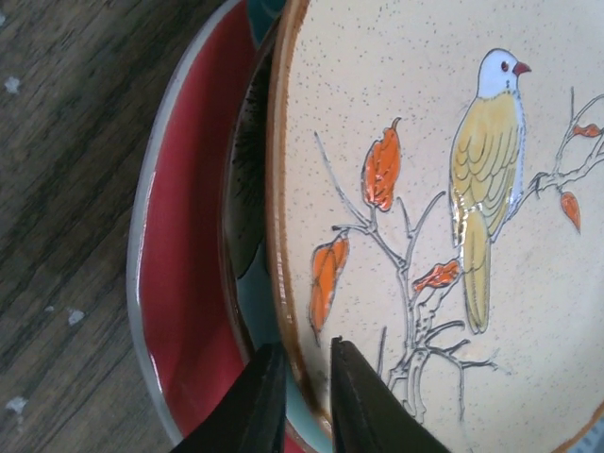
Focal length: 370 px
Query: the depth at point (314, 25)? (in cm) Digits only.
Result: 9.4
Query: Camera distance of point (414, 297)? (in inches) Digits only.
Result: 4.8
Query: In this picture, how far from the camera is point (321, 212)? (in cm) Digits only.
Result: 10.1
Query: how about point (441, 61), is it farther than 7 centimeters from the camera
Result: yes
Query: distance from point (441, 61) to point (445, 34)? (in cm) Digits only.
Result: 0.9
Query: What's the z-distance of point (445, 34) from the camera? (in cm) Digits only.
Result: 11.7
